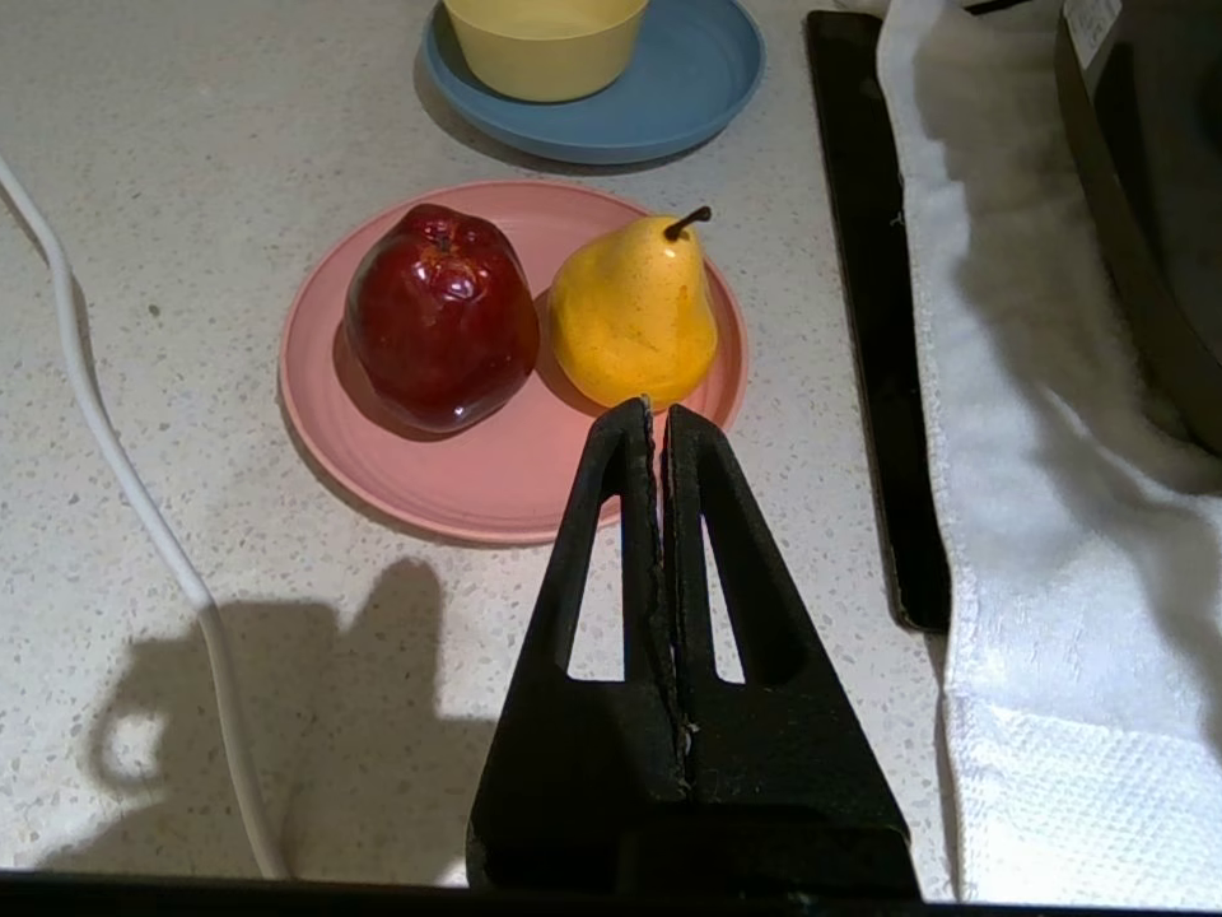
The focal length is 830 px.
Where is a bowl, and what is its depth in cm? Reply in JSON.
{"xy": [544, 46], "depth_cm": 43.8}
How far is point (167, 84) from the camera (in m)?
0.465
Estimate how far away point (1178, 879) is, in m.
0.271
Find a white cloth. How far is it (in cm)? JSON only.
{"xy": [1160, 683], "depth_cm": 30.3}
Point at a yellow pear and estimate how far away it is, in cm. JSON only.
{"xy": [629, 303], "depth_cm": 30.8}
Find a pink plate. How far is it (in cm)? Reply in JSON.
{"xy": [470, 485], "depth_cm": 33.2}
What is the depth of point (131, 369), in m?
0.359
